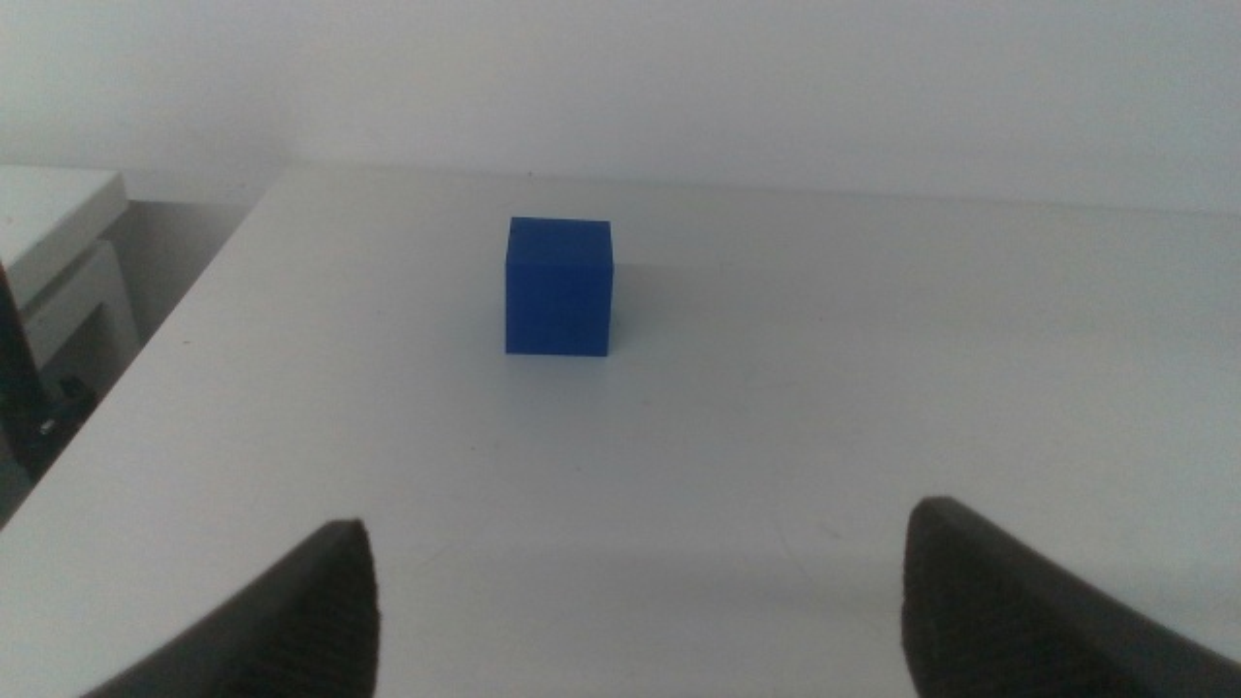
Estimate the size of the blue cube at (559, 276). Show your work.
Physical size: about 7.0 cm
Edges: (556, 355), (562, 220)
Size in pixels = sqrt((562 - 556)^2 + (355 - 220)^2) = 135 px
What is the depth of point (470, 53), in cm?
58.4
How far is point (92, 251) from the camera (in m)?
0.567
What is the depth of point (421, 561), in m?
0.318
